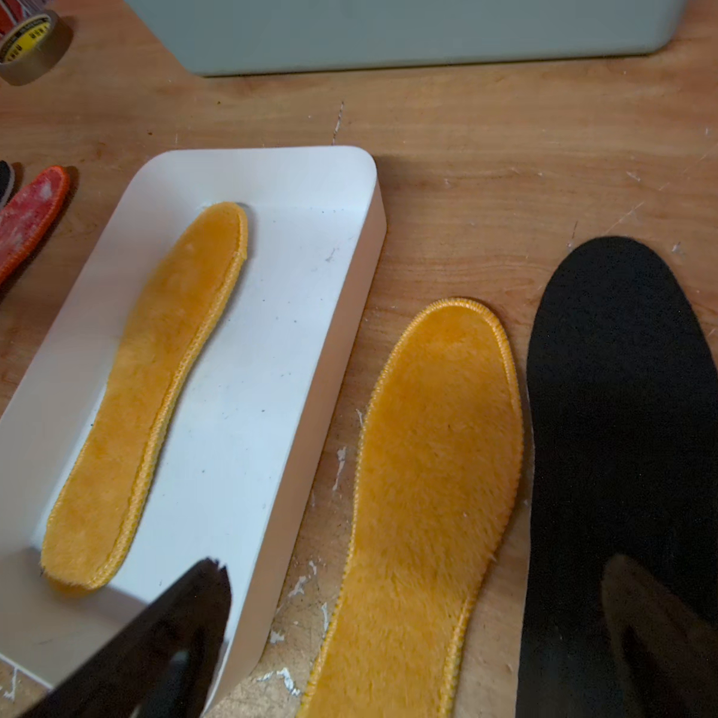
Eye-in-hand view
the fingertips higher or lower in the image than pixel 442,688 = higher
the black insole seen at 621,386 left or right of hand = right
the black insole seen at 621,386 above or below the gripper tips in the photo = above
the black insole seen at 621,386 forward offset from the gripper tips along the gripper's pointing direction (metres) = 0.099
